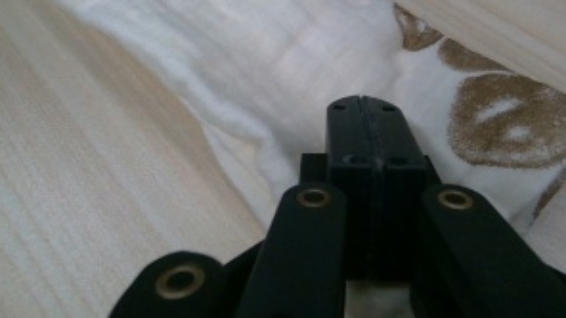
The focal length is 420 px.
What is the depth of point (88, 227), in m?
0.113
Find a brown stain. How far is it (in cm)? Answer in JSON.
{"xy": [515, 131], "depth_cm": 8.7}
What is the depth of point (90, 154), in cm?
12.2
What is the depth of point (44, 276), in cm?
10.8
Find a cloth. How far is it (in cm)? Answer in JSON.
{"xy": [261, 31], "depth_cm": 11.3}
